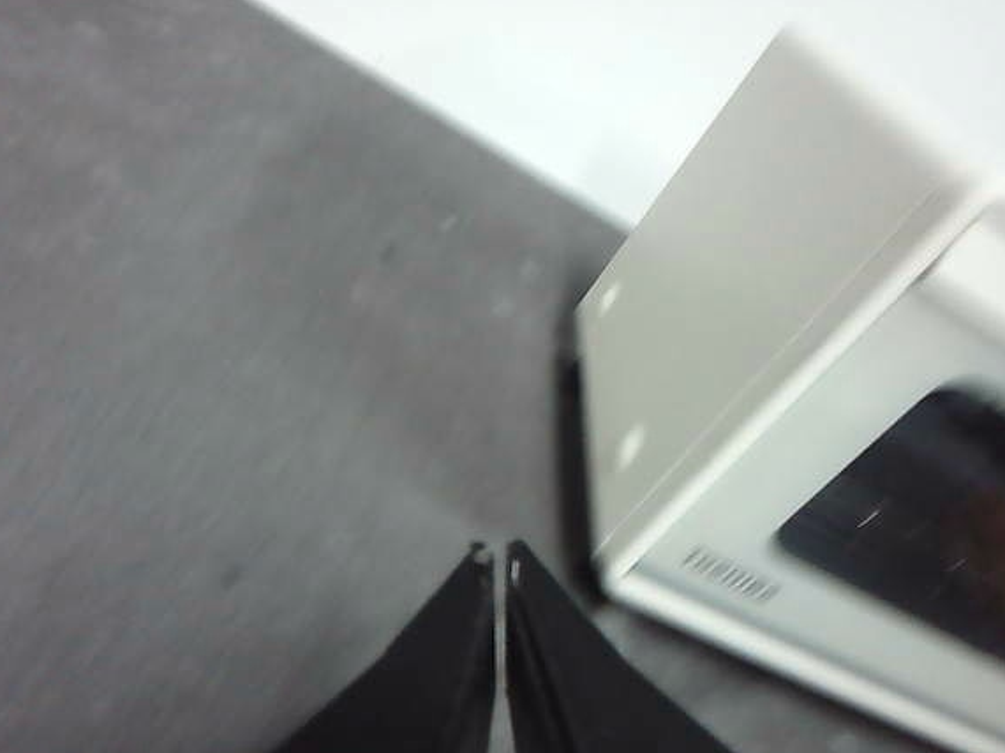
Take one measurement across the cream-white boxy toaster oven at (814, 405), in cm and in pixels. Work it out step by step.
Actual size ≈ 26.2 cm
Opposite edges: (814, 48), (814, 686)
Size in pixels = 686 - 48 = 638 px
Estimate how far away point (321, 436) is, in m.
0.315
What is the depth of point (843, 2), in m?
0.622
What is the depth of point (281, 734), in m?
0.219
